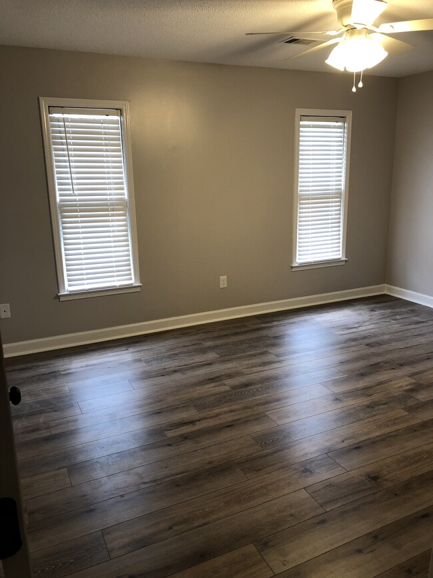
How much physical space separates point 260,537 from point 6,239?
9.90ft

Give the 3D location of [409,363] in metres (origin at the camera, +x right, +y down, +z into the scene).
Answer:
(1.54, 0.59, 3.55)

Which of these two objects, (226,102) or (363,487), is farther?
(226,102)

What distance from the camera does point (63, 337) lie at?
4043mm

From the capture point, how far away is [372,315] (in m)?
4.79

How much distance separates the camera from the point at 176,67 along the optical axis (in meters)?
4.02

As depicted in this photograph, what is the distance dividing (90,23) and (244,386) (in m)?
2.72

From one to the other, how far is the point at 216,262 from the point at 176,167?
1.02 m

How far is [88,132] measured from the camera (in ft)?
12.5

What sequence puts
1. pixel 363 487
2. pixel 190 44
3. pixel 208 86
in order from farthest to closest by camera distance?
pixel 208 86 → pixel 190 44 → pixel 363 487

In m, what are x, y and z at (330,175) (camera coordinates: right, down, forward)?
(1.28, -1.27, 4.96)

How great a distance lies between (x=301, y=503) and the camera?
6.75 ft

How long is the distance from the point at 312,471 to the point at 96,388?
66.0 inches

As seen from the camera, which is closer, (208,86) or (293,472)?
(293,472)

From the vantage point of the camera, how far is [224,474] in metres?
2.27

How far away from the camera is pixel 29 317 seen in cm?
388

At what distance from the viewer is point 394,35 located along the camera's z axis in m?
3.37

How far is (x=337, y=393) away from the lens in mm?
3076

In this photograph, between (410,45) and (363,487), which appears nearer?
(363,487)

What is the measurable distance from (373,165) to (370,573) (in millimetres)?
4497

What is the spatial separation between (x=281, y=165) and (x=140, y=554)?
12.6ft

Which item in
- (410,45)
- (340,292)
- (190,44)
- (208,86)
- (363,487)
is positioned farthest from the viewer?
(340,292)

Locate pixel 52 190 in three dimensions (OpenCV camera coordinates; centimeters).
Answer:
(-139, -84, 376)
